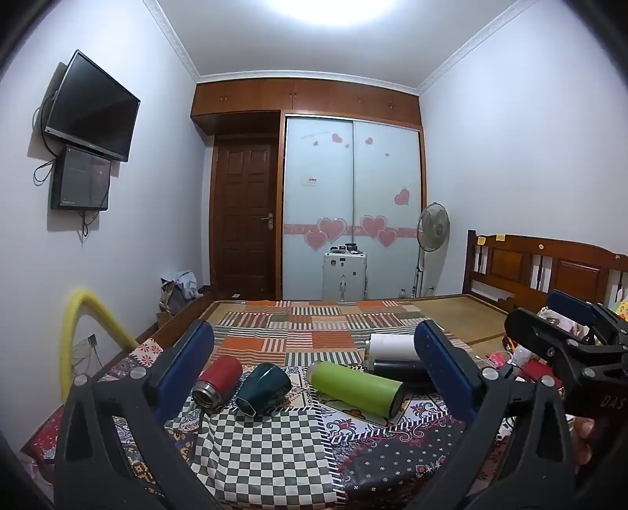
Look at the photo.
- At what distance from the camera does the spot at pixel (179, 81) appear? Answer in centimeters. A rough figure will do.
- The distance from the camera to the spot at pixel (179, 81) is 159 centimeters.
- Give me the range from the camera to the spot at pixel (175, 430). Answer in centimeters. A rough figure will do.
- Seen from the camera, the spot at pixel (175, 430) lies at a depth of 25 centimeters.
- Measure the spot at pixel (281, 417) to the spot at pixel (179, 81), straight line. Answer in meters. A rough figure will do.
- Going straight from the spot at pixel (281, 417) to the spot at pixel (179, 81) covers 2.60 meters.
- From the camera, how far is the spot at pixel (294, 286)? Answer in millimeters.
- The spot at pixel (294, 286) appears at a camera distance of 2394 millimeters.
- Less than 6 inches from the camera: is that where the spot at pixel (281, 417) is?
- No.
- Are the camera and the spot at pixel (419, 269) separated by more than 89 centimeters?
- Yes.
